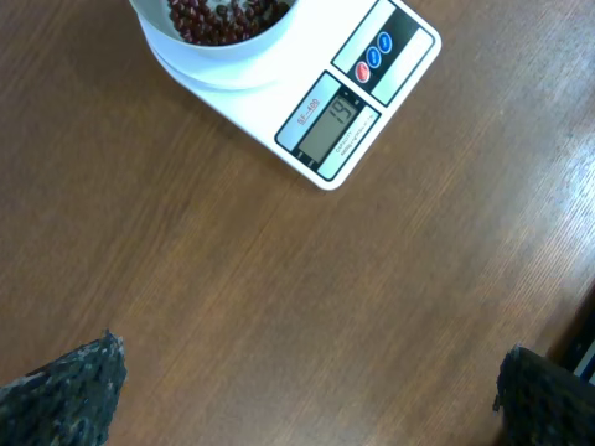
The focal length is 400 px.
Q: How far should I advance the hand so its fingertips are level with the grey display located at [340, 113] in inches? Format: JSON
A: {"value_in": 9.6}
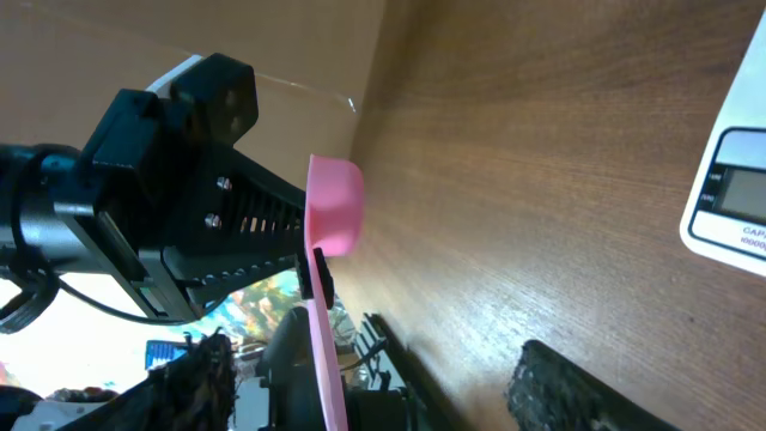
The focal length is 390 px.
Q: How far should I advance the hand so its fingertips are level with the scale located at [724, 213] in inches? Format: JSON
A: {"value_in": 3.9}
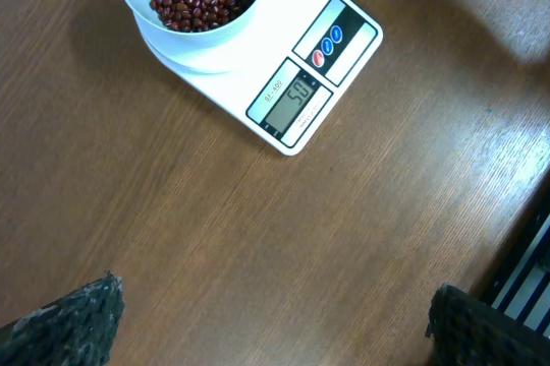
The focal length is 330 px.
Q: How far should I advance the hand so its fingertips are level with the red button located at [318, 56] in inches? Format: JSON
A: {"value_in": 10.3}
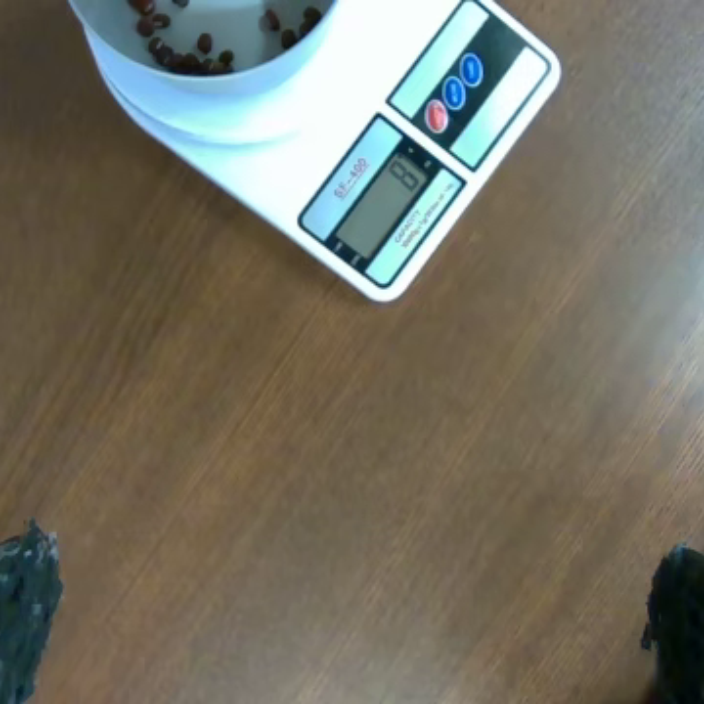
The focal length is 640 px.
Q: How far should I advance the hand so its fingertips are level with the scale located at [356, 149] in inches? Format: JSON
A: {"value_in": 9.8}
